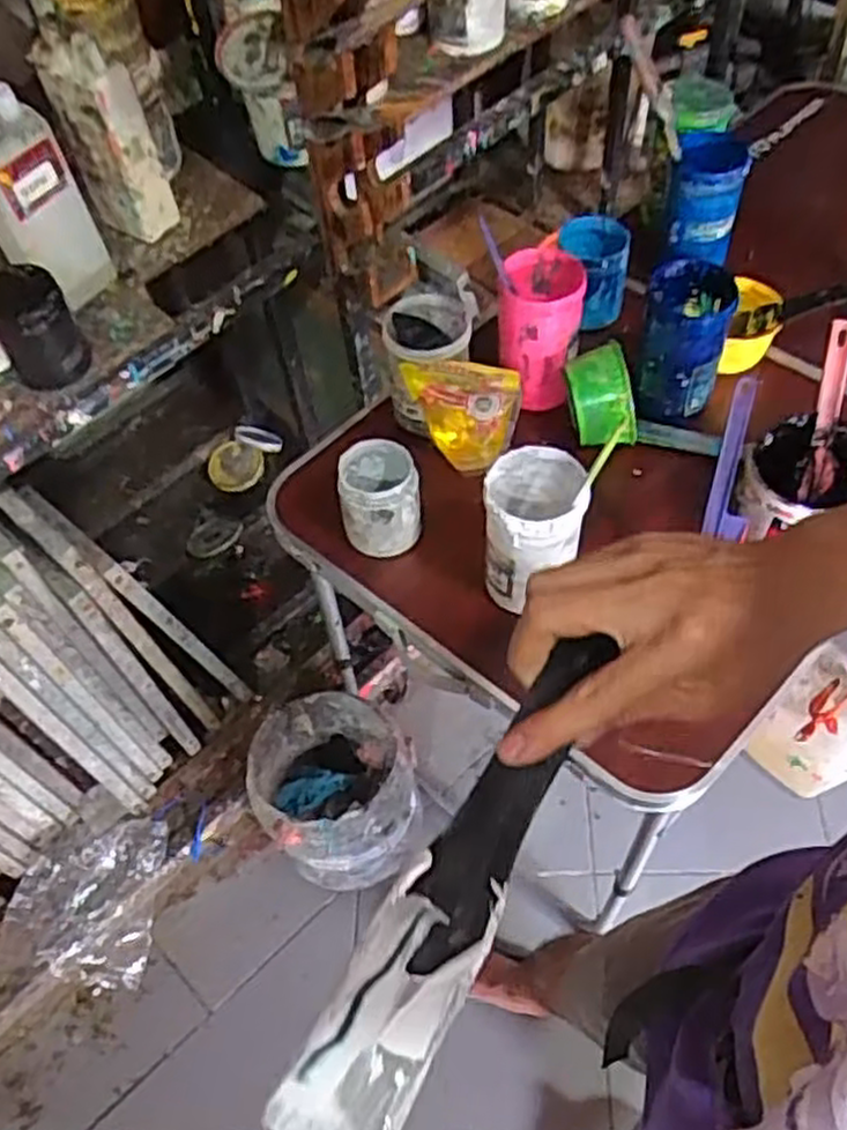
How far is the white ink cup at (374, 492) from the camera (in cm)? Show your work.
Endpoints: (379, 439), (379, 560)
Real span ≈ 13.1 cm
Span in the image = 560 − 439 = 121 px
Focal length ≈ 870 px
Depth = focal length × real span ÷ span in the image = 870 × 13.1 ÷ 121 = 94.2 cm
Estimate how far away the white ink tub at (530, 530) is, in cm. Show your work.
Endpoints: (518, 447), (518, 615)
Real span ≈ 16.9 cm
Span in the image = 615 − 447 = 168 px
Depth = focal length × real span ÷ span in the image = 870 × 16.9 ÷ 168 = 87.5 cm
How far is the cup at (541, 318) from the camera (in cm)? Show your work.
Endpoints: (543, 243), (538, 413)
Real span ≈ 19.9 cm
Span in the image = √((543 − 538)² + (413 − 243)²) = 170 px
Depth = focal length × real span ÷ span in the image = 870 × 19.9 ÷ 170 = 101.8 cm
